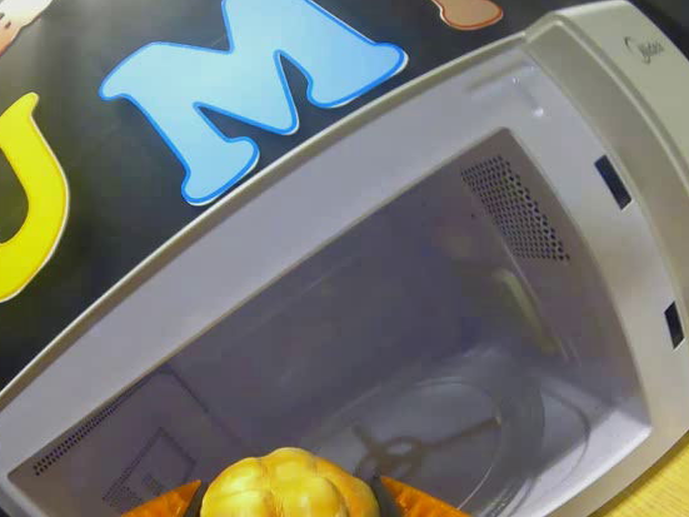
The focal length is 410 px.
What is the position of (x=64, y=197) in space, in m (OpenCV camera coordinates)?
(-0.363, -0.111, 0.448)

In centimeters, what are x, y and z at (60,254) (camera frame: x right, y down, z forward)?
(-36.8, -2.1, 44.6)

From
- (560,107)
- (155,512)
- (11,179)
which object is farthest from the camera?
(11,179)

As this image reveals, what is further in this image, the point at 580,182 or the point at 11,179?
the point at 11,179

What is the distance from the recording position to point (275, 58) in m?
0.468

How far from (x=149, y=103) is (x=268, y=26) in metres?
0.198

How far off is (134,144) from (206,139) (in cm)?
9.8

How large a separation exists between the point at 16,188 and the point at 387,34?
1.860 ft

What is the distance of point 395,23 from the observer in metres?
0.484

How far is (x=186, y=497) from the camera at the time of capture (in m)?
0.105

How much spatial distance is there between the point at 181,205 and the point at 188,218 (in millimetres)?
20

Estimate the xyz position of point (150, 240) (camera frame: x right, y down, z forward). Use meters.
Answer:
(-0.233, -0.031, 0.460)

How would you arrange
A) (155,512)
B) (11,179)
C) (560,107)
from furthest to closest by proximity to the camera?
(11,179) > (560,107) > (155,512)

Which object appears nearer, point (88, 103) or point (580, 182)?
point (580, 182)

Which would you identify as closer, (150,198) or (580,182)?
(580,182)

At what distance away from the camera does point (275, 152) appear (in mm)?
471

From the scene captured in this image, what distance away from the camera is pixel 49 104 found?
451 millimetres

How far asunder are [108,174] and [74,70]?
231 mm

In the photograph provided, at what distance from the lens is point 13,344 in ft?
1.422

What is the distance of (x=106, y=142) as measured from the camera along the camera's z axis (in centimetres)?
45.6

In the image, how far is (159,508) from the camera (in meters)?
0.095

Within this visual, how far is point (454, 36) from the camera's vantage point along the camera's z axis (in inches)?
19.49

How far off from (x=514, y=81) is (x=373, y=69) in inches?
15.35
